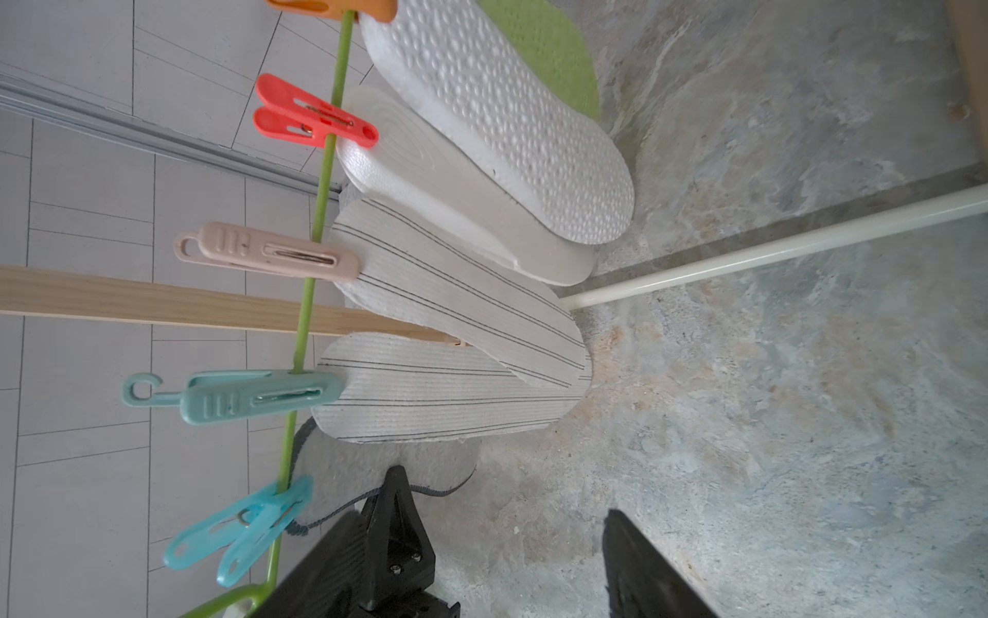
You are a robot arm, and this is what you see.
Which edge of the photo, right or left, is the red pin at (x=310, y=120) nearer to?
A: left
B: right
A
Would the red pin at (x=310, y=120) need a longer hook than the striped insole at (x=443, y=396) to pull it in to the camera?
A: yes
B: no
B
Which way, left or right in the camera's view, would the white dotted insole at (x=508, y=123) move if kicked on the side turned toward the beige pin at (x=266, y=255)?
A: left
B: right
B
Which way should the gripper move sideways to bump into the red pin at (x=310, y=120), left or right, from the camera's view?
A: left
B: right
A
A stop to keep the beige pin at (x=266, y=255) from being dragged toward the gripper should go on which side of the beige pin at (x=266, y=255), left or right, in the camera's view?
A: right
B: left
A
